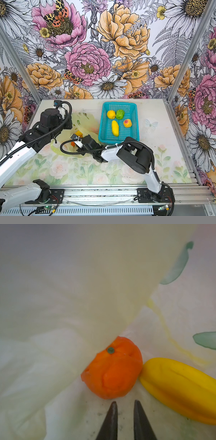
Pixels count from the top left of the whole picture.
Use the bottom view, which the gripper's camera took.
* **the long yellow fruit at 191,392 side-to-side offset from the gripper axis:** Right: 75mm
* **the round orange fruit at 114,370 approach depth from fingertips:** 42mm
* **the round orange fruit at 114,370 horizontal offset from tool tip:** Left: 10mm
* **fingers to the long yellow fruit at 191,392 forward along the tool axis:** 32mm
